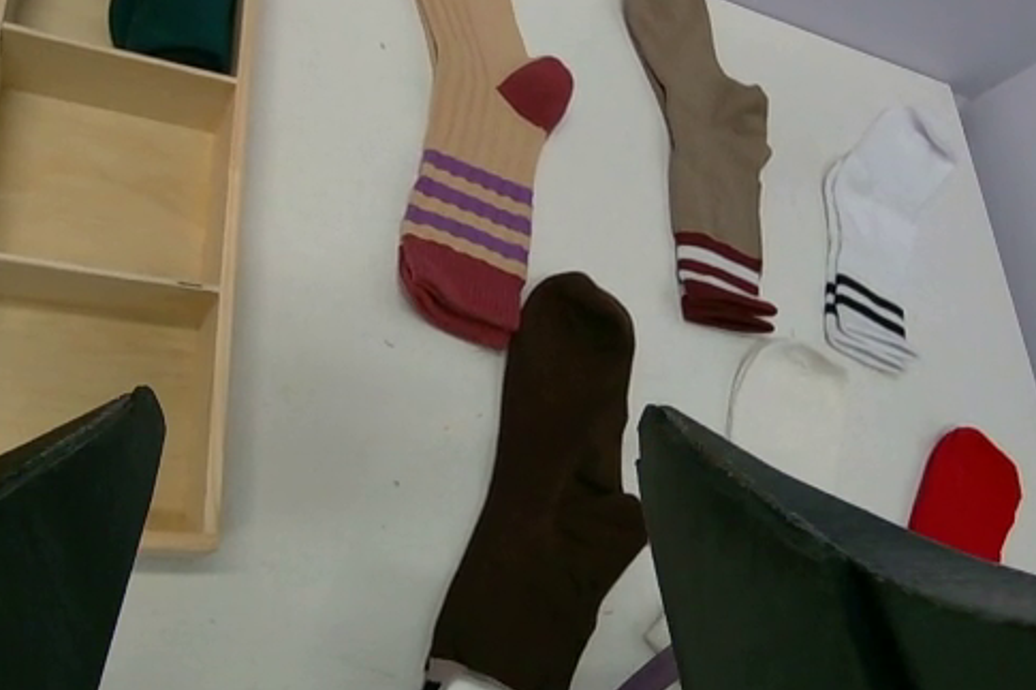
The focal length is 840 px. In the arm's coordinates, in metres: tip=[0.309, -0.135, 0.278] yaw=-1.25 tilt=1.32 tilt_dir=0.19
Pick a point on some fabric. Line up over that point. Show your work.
Fabric: pixel (498, 101)
Where the gripper would land: (170, 559)
Gap right in the picture ≈ 0.170 m
Gap up in the picture ≈ 0.296 m
Picture right, in the arm's axes = (cos(yaw), sin(yaw)) = (cos(-1.25), sin(-1.25)) = (0.315, -0.949)
Picture up, in the arm's axes = (-sin(yaw), cos(yaw)) = (0.949, 0.315)
Move = gap right * picture right + gap up * picture up = 0.170 * (0.315, -0.949) + 0.296 * (0.949, 0.315) = (0.334, -0.068) m
Goal = tip + move = (0.309, -0.135) + (0.334, -0.068) = (0.643, -0.203) m
Distance to move = sqrt(0.334^2 + (-0.068)^2) = 0.341 m
Lined up already (within 0.02 m)? 0.341 >= 0.02, so no
